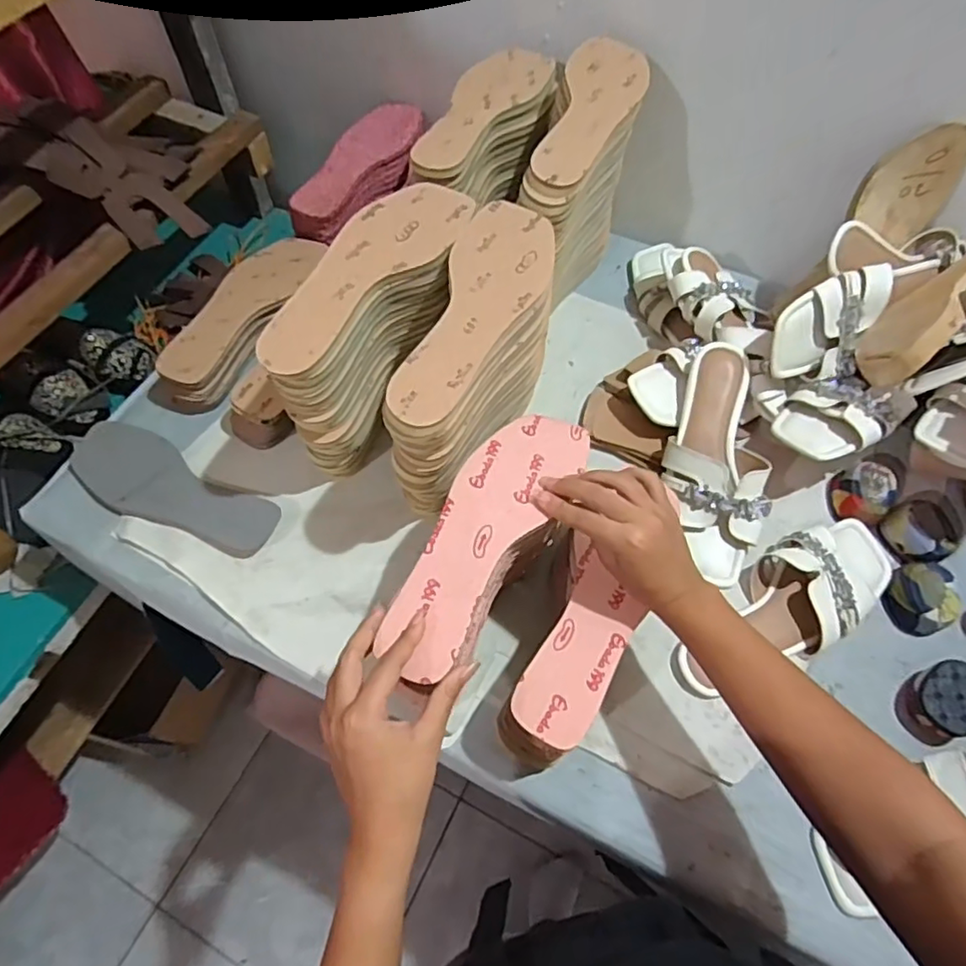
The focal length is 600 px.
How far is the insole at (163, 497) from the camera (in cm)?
62.3
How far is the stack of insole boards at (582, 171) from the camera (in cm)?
66.5
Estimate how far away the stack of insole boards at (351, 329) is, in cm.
57.9
